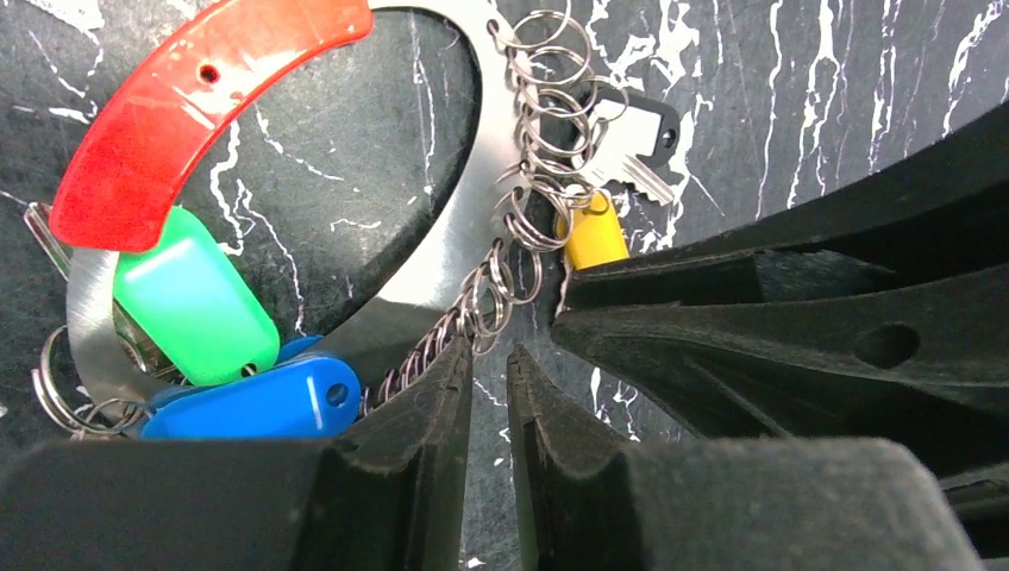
Operator: Is the blue key located at <256, 406>'s pixel x-coordinate less than half the image width?
Robot: yes
Operator: With zero at the image's left edge, would a horizontal ruler reading at the green key located at <196, 299> exceed one at the yellow key located at <590, 238>?
Robot: no
Operator: With left and right reversed by mistake, which of the yellow key located at <590, 238> or the green key located at <196, 299> would be picked as 'the one on the left'?
Robot: the yellow key
Operator: If you rotated this photo by 180 degrees, would the black-headed key located at <631, 136> be the lower of the two, compared with the blue key located at <256, 406>?
Robot: yes
Operator: If the blue key located at <256, 406> rolls and bumps the black-headed key located at <631, 136>, does the black-headed key located at <631, 136> get pushed left or right as the camera sees it?
Robot: right
